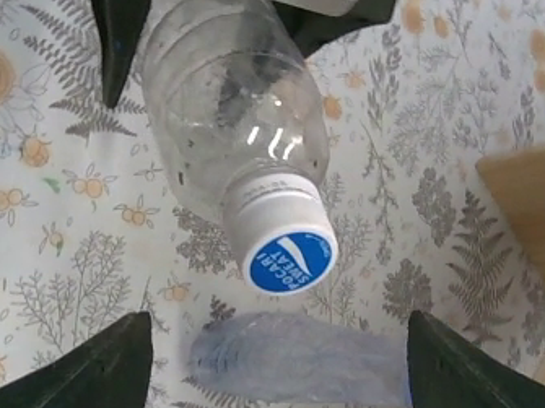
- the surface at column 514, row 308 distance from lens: 652 millimeters.
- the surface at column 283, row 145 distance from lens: 193 millimeters.
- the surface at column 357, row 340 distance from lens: 346 millimeters.
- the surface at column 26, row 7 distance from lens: 426 millimeters.
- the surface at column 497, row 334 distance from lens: 632 millimeters.
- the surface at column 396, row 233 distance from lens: 575 millimeters.
